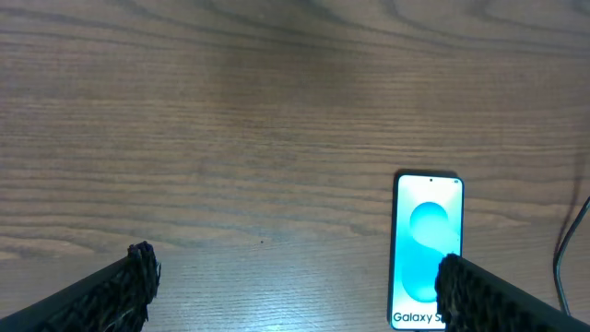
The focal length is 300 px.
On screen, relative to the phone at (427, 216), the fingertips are lower.
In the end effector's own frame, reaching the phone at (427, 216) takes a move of 13.4 cm to the right, 10.9 cm down and 18.3 cm forward.
